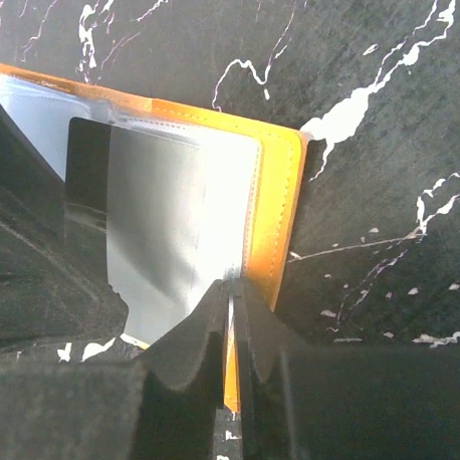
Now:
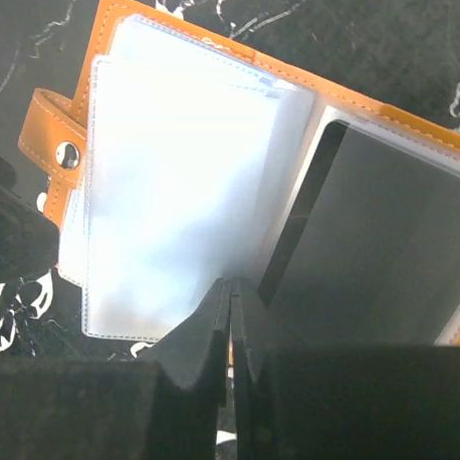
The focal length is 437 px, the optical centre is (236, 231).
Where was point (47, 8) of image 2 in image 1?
[30, 27]
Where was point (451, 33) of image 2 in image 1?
[214, 49]
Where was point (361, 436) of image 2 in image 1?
on the gripper
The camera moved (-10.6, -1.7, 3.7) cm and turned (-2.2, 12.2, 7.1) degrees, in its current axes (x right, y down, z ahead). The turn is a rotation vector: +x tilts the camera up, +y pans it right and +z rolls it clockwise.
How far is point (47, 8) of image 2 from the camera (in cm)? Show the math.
Same point in image 1: (30, 27)
Lens distortion: small
With the camera's turn undone = (30, 27) rotated by (2.2, -12.2, -7.1) degrees = (-135, 12)
Shift in x = -135 - 47 = -182 px
Pixels from centre = -135 - 236 = -371 px
Depth = (focal length * move right - pixels from centre * move ahead) / shift = (437 * (-10.6) - (-371) * 3.7) / (-182) = (-4632.2 - (-1372.7)) / (-182) = -3259.5 / (-182) = 17.9 cm
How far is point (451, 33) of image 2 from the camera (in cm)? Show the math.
Same point in image 1: (214, 49)
Lens distortion: small
With the camera's turn undone = (214, 49) rotated by (2.2, -12.2, -7.1) degrees = (92, 31)
Shift in x = 92 - 451 = -359 px
Pixels from centre = 92 - 236 = -144 px
Depth = (focal length * move right - pixels from centre * move ahead) / shift = (437 * (-10.6) - (-144) * 3.7) / (-359) = (-4632.2 - (-532.8)) / (-359) = -4099.4 / (-359) = 11.4 cm
